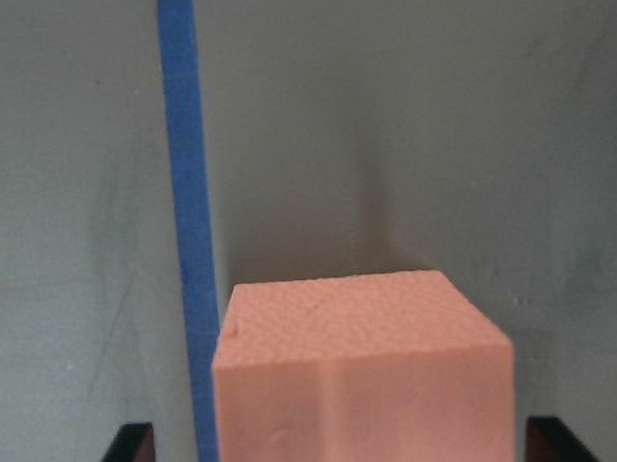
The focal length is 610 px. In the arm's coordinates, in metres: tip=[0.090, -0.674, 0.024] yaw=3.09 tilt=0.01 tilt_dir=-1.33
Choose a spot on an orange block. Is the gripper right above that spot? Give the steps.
Orange block: at (364, 386)
Going straight down, the gripper lands at: (337, 436)
Gap right in the image ≈ 0.003 m
Gap up in the image ≈ 0.027 m
Image right, in the arm's axes = (cos(yaw), sin(yaw)) = (cos(3.09), sin(3.09)) = (-0.999, 0.052)
Image up, in the arm's axes = (-sin(yaw), cos(yaw)) = (-0.052, -0.999)
Move = gap right · image right + gap up · image up = 0.003 · (-0.999, 0.052) + 0.027 · (-0.052, -0.999) = (-0.004, -0.027) m
Target = tip + move = (0.090, -0.674) + (-0.004, -0.027) = (0.086, -0.701) m
Length of the move = √((-0.004)² + (-0.027)²) = 0.027 m
Lined up (within 0.02 m)? 0.027 ≥ 0.02, so no
